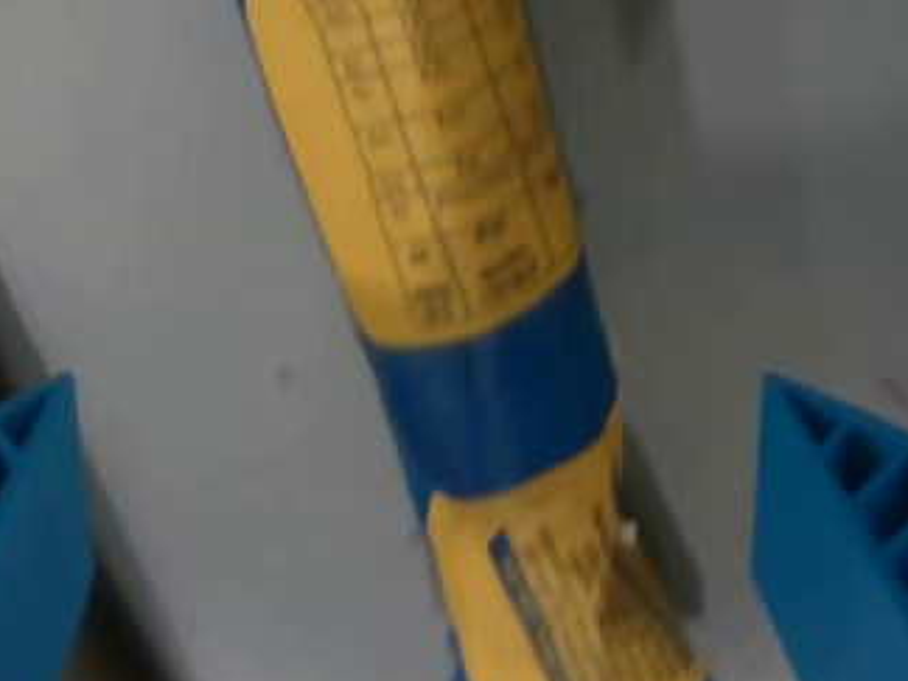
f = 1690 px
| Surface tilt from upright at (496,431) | 87° |
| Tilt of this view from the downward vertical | 21° |
